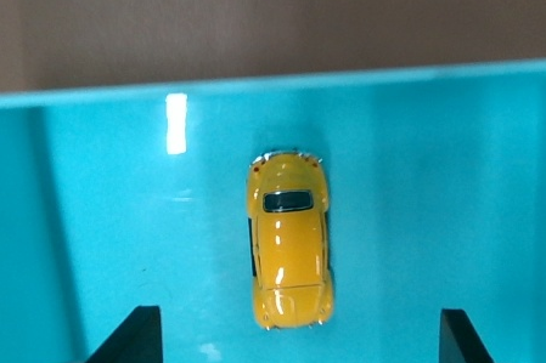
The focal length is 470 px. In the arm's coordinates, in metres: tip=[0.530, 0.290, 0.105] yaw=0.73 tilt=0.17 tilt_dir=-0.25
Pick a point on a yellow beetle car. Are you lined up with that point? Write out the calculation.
Yellow beetle car: pixel (286, 182)
Spot straight below the gripper: (296, 226)
Offset right in the picture ≈ -0.004 m
Offset up in the picture ≈ 0.022 m
Picture right, in the arm's axes = (cos(yaw), sin(yaw)) = (cos(0.73), sin(0.73)) = (0.745, 0.667)
Picture up, in the arm's axes = (-sin(yaw), cos(yaw)) = (-0.667, 0.745)
Move = offset right × picture right + offset up × picture up = -0.004 × (0.745, 0.667) + 0.022 × (-0.667, 0.745) = (-0.018, 0.014) m
New position = tip + move = (0.530, 0.290) + (-0.018, 0.014) = (0.512, 0.304) m
Distance to move = √((-0.018)² + 0.014²) = 0.023 m
Lined up (within 0.02 m)? 0.023 ≥ 0.02, so no
